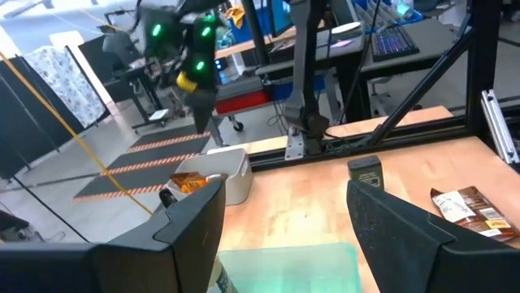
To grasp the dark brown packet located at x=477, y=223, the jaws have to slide right.
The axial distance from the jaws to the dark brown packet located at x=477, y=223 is 24 centimetres.
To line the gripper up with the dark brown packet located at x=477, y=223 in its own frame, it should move 32 centimetres to the right and 19 centimetres down.
